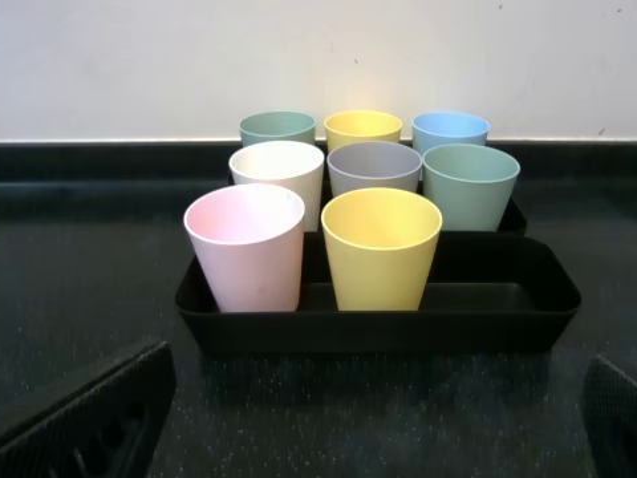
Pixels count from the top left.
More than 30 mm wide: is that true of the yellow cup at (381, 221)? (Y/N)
Y.
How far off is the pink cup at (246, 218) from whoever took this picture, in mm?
306
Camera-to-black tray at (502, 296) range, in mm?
339
